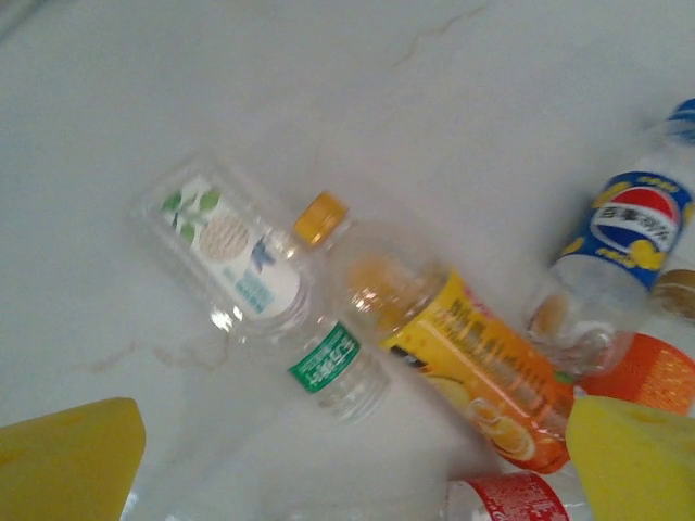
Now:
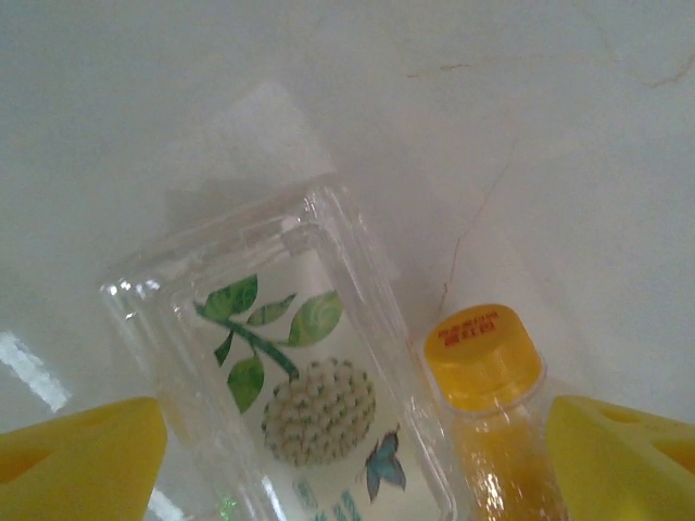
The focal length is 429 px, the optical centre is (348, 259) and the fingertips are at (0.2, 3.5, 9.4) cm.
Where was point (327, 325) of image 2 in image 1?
[213, 202]
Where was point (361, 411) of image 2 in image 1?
[240, 235]
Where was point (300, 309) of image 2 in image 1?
[200, 199]
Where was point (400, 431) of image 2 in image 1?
[263, 241]
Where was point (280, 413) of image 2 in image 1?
[205, 242]
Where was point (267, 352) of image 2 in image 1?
[192, 218]
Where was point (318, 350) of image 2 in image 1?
[213, 213]
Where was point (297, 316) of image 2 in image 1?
[200, 201]
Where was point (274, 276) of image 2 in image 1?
[186, 188]
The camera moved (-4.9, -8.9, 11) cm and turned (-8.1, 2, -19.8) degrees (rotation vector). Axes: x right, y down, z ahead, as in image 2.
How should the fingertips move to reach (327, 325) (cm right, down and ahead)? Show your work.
Same point in image 1: (213, 202)
Lens distortion: small
With the camera's turn undone = (213, 202) rotated by (8.1, -2, 19.8) degrees = (231, 91)
Shift in y = 91 − 325 = -234 px
Pixels from centre = 91 − 259 = -168 px
Depth = (focal length × move down − pixels from centre × move ahead) ÷ shift = (429 × (-8.9) − (-168) × 11) ÷ (-234) = (-3818.1 − (-1848)) ÷ (-234) = -1970.1 ÷ (-234) = 8.4 cm
Right of the camera = (x − centre x) × depth ÷ focal length = (327 − 348) × 8.4 ÷ 429 = -0.4 cm
Down from the camera = (y − centre y) × depth ÷ focal length = (325 − 259) × 8.4 ÷ 429 = 1.3 cm
Offset = (right, down, depth) − fingertips = (-0.4, 1.3, 8.4) − (0.2, 3.5, 9.4) = (-0.6, -2.2, -1.0) cm
Between the fingers? no
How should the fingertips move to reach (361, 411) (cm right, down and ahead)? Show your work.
Same point in image 1: (240, 235)
Lens distortion: small
With the camera's turn undone = (240, 235) rotated by (8.1, -2, 19.8) degrees = (247, 135)
Shift in y = 135 − 411 = -276 px
Pixels from centre = 135 − 259 = -124 px
Depth = (focal length × move down − pixels from centre × move ahead) ÷ shift = (429 × (-8.9) − (-124) × 11) ÷ (-276) = (-3818.1 − (-1364)) ÷ (-276) = -2454.1 ÷ (-276) = 8.9 cm
Right of the camera = (x − centre x) × depth ÷ focal length = (361 − 348) × 8.9 ÷ 429 = 0.3 cm
Down from the camera = (y − centre y) × depth ÷ focal length = (411 − 259) × 8.9 ÷ 429 = 3.2 cm
Offset = (right, down, depth) − fingertips = (0.3, 3.2, 8.9) − (0.2, 3.5, 9.4) = (0.1, -0.3, -0.5) cm
Between the fingers? yes
